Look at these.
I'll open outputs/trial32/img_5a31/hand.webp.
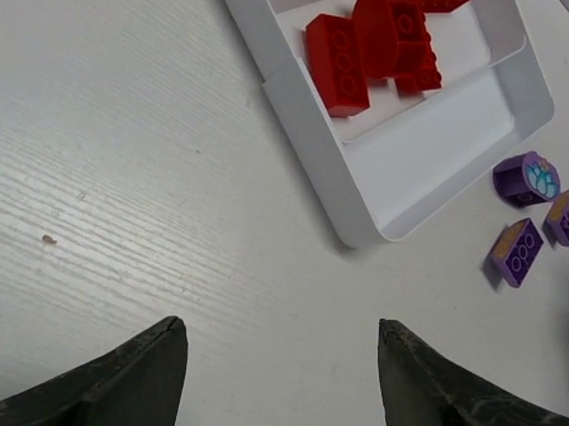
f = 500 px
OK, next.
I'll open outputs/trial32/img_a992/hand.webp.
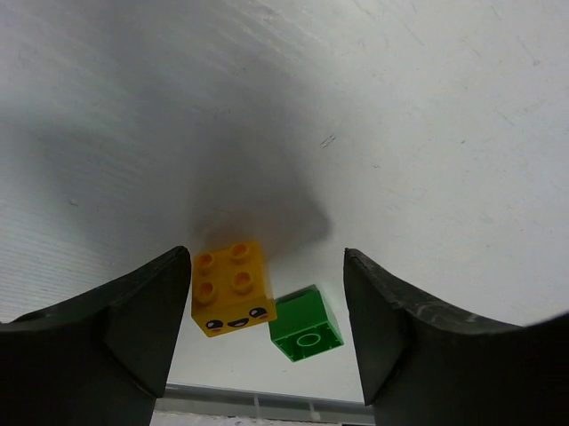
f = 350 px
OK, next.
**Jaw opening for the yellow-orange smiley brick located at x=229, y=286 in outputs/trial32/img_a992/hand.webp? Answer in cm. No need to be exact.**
3

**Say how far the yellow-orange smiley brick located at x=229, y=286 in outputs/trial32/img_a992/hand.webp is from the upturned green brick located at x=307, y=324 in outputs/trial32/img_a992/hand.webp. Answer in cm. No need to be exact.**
5

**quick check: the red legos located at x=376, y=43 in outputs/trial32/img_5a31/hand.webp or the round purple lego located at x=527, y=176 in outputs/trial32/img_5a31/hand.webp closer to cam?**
red legos

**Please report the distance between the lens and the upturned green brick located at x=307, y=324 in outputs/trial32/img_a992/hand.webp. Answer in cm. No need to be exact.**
18

